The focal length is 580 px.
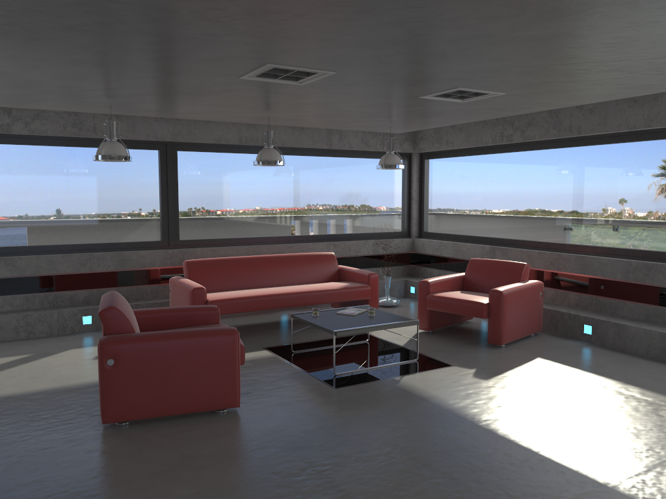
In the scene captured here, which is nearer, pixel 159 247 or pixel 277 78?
pixel 277 78

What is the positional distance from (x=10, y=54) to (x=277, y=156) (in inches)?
134

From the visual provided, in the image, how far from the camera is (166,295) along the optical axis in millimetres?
8062

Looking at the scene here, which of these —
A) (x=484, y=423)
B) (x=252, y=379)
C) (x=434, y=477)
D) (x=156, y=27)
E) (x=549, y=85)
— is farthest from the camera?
(x=252, y=379)

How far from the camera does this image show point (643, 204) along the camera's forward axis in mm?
6701

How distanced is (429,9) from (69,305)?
6278 mm

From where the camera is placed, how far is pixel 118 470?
361 cm

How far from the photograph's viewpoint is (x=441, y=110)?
6.27 metres

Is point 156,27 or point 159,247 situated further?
point 159,247

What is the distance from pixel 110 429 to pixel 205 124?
4.99 meters

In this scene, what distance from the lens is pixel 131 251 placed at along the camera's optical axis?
308 inches

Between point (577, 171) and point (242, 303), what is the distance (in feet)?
15.0

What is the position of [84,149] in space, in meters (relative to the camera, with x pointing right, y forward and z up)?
(-3.24, 7.53, 1.30)

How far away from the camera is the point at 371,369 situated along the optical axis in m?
5.71

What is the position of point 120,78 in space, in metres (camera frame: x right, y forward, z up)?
(-1.68, 4.58, 1.36)

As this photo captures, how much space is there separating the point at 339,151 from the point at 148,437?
618 cm

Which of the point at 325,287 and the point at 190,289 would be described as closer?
the point at 190,289

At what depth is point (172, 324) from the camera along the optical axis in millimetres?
5290

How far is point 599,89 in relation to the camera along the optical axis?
5.05 metres

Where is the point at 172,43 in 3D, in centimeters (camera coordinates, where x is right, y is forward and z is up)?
(-98, 354, 126)

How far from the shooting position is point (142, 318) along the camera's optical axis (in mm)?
5201

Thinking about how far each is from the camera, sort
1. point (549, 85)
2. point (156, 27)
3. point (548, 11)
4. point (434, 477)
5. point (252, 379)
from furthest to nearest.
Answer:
1. point (252, 379)
2. point (549, 85)
3. point (434, 477)
4. point (156, 27)
5. point (548, 11)

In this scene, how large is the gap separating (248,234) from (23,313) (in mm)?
3199
